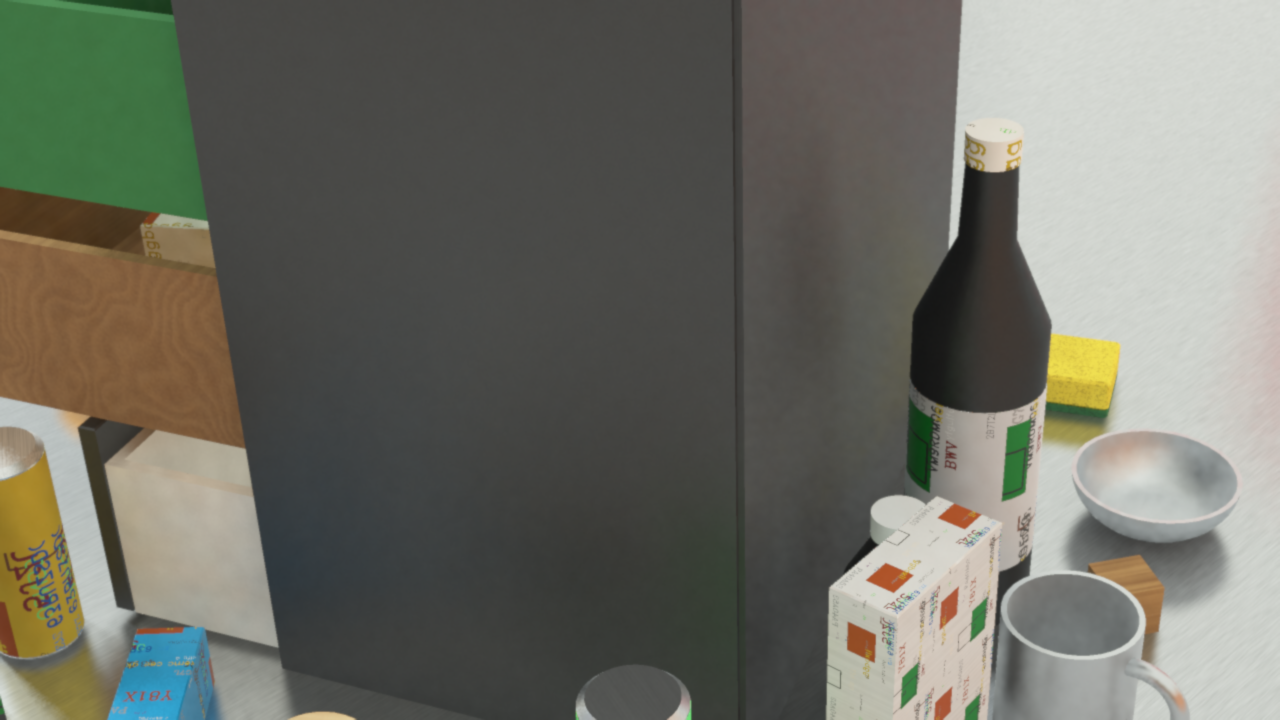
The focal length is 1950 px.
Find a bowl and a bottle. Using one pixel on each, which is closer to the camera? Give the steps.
Bowl: at (1156, 484), depth ≈ 124.6 cm
Bottle: at (982, 359), depth ≈ 104.2 cm
Depths: 104.2 < 124.6
Closer to the camera: bottle
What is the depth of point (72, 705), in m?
1.106
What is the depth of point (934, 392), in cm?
106.7
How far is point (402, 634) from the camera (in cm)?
107.5
